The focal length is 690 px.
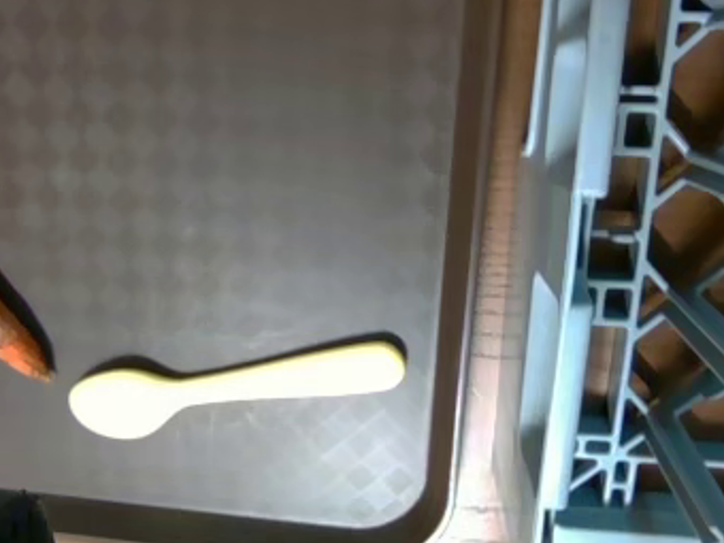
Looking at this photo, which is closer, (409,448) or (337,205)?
(337,205)

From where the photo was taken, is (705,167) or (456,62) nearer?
(705,167)

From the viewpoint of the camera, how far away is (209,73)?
0.923 ft

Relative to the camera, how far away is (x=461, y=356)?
29.5cm

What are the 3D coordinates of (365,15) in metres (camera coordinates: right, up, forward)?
(0.001, 0.097, 0.268)

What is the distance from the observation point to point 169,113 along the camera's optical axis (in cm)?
28.8

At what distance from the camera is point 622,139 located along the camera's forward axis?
9.94 inches

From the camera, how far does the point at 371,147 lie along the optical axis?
11.05 inches

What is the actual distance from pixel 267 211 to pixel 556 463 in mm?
157

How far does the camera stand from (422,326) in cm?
29.8

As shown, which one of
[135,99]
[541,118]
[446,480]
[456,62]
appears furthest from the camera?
[446,480]

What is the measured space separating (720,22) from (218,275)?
214mm

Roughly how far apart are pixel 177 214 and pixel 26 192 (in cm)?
6.9

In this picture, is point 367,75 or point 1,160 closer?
point 367,75

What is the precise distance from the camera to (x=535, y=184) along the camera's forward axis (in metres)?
0.241

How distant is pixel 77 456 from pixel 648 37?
0.313m

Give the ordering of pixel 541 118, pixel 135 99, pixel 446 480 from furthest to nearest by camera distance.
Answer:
pixel 446 480, pixel 135 99, pixel 541 118

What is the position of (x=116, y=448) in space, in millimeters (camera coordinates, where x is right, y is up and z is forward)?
(-119, -86, 335)

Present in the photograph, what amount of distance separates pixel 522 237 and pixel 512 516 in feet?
0.351

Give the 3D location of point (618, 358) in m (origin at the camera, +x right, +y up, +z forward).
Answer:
(0.105, -0.036, 0.278)

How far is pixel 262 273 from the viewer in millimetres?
301

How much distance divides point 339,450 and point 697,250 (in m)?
0.177

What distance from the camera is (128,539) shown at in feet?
1.110
